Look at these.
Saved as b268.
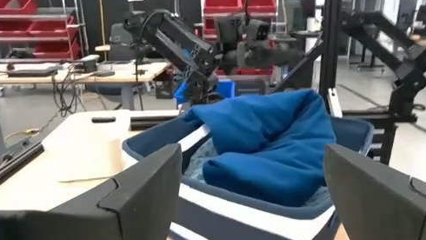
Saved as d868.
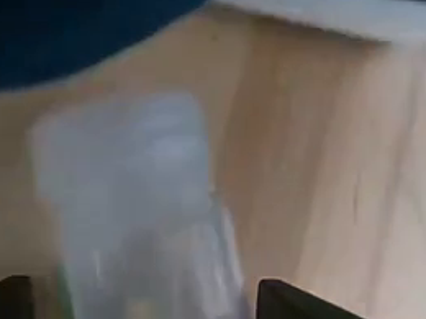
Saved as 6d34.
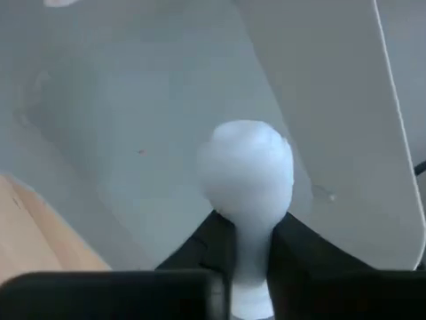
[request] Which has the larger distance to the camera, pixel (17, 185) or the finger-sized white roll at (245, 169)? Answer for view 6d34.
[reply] Pixel (17, 185)
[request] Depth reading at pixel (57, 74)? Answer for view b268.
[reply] 2.12 meters
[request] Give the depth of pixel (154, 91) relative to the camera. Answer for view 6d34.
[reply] 0.16 meters
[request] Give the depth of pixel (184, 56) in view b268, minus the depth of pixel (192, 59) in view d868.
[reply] 0.63 meters
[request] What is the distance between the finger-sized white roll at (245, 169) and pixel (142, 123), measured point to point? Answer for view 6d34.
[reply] 0.09 meters
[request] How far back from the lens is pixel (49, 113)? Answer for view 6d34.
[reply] 0.14 meters
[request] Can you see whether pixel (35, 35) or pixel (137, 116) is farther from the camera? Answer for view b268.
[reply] Pixel (35, 35)
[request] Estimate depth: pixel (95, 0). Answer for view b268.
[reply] 4.52 meters
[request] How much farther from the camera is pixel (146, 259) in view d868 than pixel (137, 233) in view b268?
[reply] 0.04 meters
